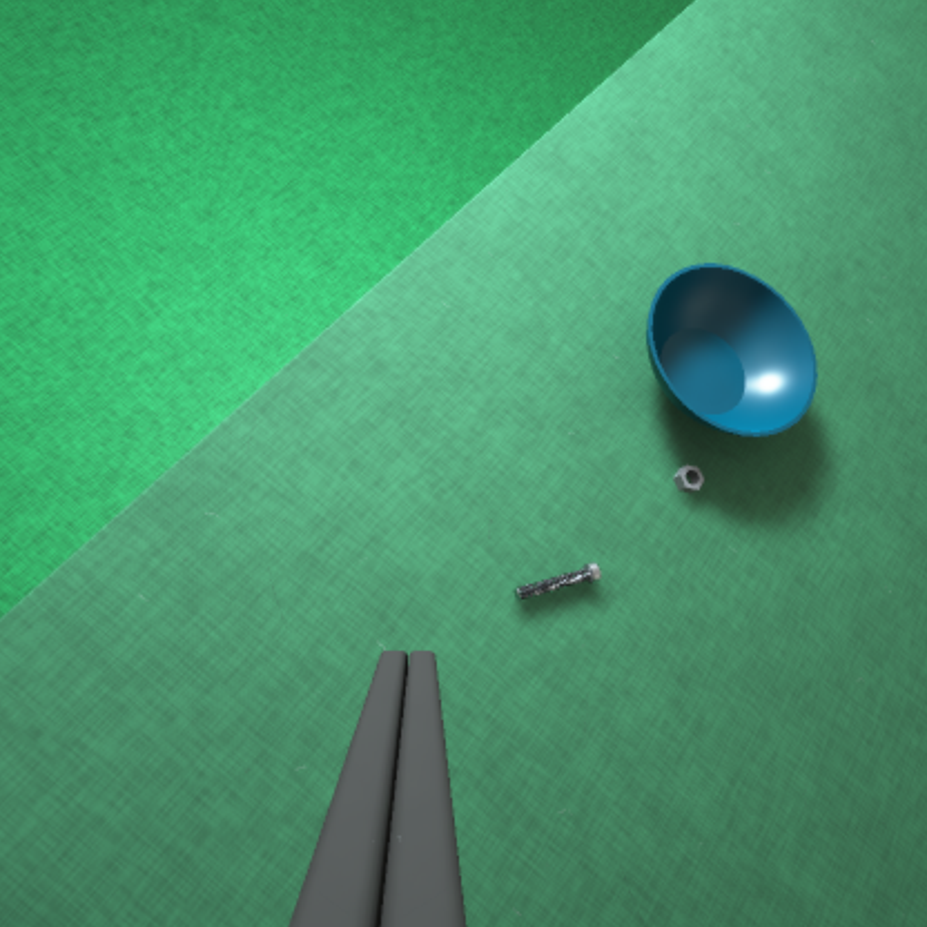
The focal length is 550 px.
Query: Gripper needs to go left or right to reach the bowl at (729,350)?
Result: right
Query: The bolt at (558,582), the nut at (694,480): which is nearer to the fingertips?
Result: the bolt
Query: Is the gripper more to the left than point (279,892) is? True or false?
Result: false
Query: How far is it, along the gripper's heading, from the fingertips to the bowl at (729,350)? Use cm.
Result: 31.2 cm
Query: In the camera on the hand, the bowl at (729,350) is how much up or down from the gripper center line? Use cm.
Result: up: 0.7 cm
Query: My camera shows point (279,892); should I move up or down in this frame to point straight at it?
Result: down
Query: In the wrist camera, up or down from the end effector centerline, how far is point (54,867)? Use cm.
Result: down: 15.9 cm
Query: Is point (54,867) to the gripper's left or to its right?
Result: left
